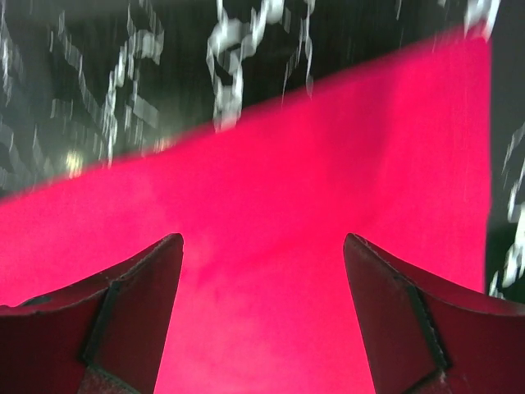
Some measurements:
### Right or left: which way to slide the gripper toward the red cloth at pixel [380, 159]? Tell me briefly.
To reach the red cloth at pixel [380, 159], the hand has to go right.

